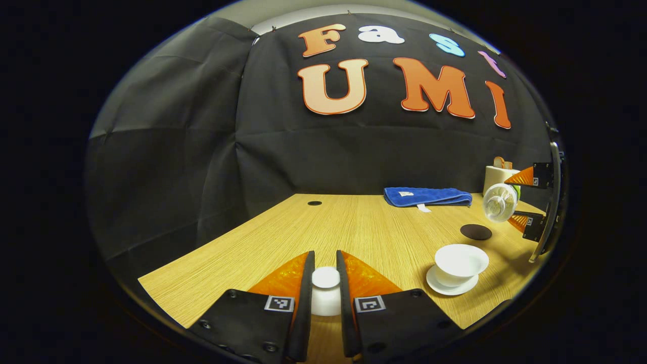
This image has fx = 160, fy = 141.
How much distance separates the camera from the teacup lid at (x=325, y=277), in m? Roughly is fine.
Maybe 0.10 metres.
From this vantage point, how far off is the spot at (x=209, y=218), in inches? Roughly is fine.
Its depth is about 20 inches.
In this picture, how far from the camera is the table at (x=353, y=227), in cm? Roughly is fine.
About 43 centimetres.
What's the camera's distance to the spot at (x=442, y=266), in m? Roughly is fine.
It's roughly 0.15 metres from the lens.
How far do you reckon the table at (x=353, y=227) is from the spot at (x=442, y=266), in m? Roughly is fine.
Roughly 0.29 metres in a straight line.
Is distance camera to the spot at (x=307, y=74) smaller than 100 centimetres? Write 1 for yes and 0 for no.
1
